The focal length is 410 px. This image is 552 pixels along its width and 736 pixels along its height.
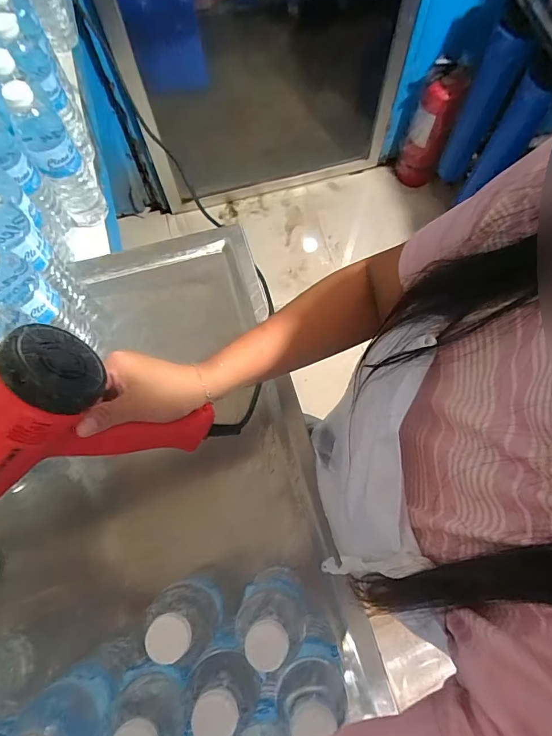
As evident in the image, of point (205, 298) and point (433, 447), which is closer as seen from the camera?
point (433, 447)

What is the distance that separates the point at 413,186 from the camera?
69.51 inches

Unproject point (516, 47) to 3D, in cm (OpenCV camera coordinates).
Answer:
(69.9, -93.0, 122.7)

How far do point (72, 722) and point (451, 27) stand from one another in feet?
6.124

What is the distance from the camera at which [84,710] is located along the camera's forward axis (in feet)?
1.045

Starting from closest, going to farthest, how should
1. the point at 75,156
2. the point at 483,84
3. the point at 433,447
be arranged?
1. the point at 433,447
2. the point at 75,156
3. the point at 483,84

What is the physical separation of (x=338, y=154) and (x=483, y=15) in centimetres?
80.9

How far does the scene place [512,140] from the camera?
3.951 ft

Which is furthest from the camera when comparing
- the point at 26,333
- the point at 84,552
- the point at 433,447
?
the point at 84,552

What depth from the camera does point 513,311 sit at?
22.3 centimetres

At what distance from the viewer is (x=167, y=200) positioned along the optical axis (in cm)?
167.5

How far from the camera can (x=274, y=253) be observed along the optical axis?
5.450ft

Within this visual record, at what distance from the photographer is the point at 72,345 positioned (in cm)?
31.4

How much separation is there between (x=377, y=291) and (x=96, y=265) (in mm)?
422

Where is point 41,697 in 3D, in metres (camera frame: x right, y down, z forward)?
(-0.187, 0.263, 0.322)

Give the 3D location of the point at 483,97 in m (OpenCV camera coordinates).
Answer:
(0.687, -0.894, 1.392)

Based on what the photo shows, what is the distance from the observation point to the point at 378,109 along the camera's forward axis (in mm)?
1614

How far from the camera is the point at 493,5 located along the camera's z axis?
124.7 centimetres

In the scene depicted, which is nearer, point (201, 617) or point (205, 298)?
point (201, 617)

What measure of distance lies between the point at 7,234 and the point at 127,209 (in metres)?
1.308

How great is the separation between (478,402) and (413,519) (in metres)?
0.081

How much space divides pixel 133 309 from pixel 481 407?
501 millimetres

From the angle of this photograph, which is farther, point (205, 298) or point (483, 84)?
point (483, 84)
